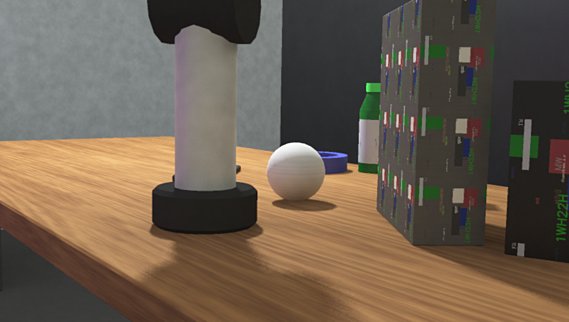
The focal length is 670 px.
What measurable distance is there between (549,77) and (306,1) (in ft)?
2.471

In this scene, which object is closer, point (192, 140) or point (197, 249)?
point (197, 249)

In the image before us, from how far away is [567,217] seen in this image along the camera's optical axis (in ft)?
1.622

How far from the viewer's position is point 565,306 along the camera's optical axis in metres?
0.396

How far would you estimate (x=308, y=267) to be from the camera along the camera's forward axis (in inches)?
18.62

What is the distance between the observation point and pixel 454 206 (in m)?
0.542

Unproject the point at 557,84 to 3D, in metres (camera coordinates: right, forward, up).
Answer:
(0.198, 0.491, 0.055)

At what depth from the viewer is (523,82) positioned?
50.2cm

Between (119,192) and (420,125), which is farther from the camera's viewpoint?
(119,192)

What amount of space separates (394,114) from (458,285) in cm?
22.1

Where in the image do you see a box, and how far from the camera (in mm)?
(436, 120), 534 mm

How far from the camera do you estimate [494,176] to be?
1328mm

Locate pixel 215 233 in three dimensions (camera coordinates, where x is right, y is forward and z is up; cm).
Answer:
(-5.9, 57.3, -6.1)

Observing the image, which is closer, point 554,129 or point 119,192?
point 554,129

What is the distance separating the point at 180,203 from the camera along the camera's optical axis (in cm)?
56.8

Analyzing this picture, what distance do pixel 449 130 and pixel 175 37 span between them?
0.246 m

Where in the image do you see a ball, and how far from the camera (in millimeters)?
(295,172), 717 millimeters

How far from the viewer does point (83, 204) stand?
704mm

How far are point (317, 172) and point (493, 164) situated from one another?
710 millimetres
